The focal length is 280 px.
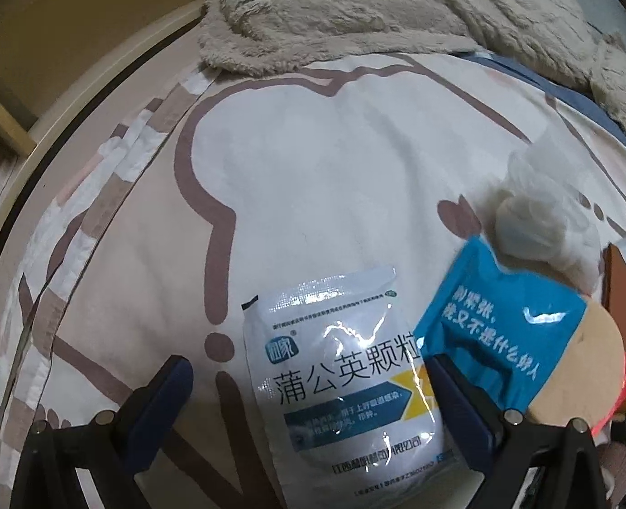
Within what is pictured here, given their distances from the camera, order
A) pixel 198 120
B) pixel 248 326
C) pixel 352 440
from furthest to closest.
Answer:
pixel 198 120 > pixel 248 326 > pixel 352 440

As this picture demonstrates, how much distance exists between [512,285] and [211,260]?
0.127 m

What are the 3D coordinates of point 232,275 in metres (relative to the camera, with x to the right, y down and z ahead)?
(-0.033, 0.008, 0.111)

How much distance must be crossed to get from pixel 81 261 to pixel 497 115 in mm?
280

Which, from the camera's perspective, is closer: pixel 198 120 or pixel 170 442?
pixel 170 442

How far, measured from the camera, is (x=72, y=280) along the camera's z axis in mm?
105

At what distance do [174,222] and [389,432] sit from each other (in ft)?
0.414

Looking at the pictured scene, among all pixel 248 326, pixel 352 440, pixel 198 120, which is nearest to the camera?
pixel 352 440

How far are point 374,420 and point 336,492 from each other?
1.14 inches

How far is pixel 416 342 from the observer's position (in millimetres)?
90

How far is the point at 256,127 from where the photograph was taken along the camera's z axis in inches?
5.63

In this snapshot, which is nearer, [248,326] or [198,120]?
[248,326]

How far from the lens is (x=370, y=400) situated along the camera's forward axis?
81 millimetres

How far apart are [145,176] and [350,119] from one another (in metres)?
0.120

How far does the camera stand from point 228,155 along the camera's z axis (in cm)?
13.5

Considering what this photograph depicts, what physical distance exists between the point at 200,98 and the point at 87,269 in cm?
12.5

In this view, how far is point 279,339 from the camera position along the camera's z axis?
0.311 feet

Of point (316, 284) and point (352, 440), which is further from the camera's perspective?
point (316, 284)

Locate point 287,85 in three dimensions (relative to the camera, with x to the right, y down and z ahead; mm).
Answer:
(-16, -113, 161)

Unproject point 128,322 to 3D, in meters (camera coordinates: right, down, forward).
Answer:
(-0.081, 0.028, 0.100)

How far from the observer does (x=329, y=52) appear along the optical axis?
175mm

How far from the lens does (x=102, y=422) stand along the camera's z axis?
2.11 inches

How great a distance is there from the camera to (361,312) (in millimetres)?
96
